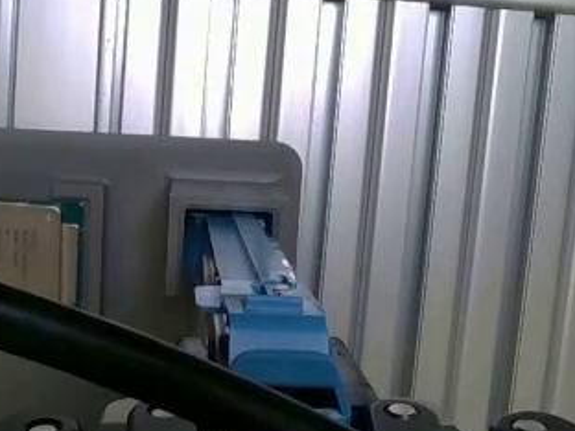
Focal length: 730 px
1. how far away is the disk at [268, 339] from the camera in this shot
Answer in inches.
roughly 4.6 in
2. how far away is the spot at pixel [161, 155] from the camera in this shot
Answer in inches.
roughly 10.0 in
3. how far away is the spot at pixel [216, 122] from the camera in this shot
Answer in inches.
roughly 10.5 in
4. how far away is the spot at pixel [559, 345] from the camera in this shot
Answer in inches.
roughly 11.8 in
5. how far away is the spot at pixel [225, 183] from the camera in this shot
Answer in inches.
roughly 9.8 in
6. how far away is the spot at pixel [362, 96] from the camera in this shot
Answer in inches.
roughly 10.8 in
